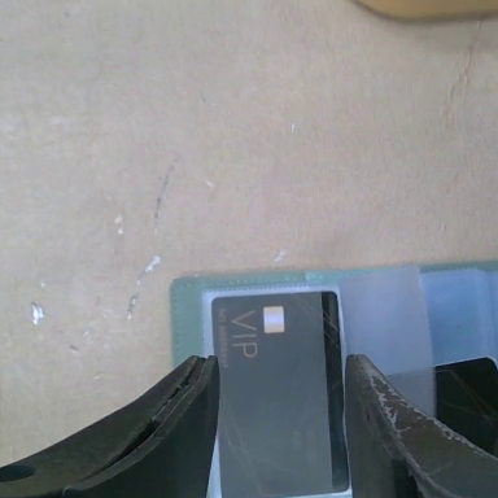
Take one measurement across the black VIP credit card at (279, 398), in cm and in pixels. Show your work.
True size ≈ 8.5 cm
Endpoints: (275, 293), (284, 496)
Size in the image = sqrt((284 - 275)^2 + (496 - 293)^2) = 203 px
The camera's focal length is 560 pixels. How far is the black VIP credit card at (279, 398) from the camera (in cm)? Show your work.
Distance = focal length * true size / size in the image = 560 * 8.5 / 203 = 23.4 cm
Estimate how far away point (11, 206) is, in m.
0.243
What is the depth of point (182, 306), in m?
0.243
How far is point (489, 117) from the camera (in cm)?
25.8
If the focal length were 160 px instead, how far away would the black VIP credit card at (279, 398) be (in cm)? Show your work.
Distance = focal length * true size / size in the image = 160 * 8.5 / 203 = 6.7 cm
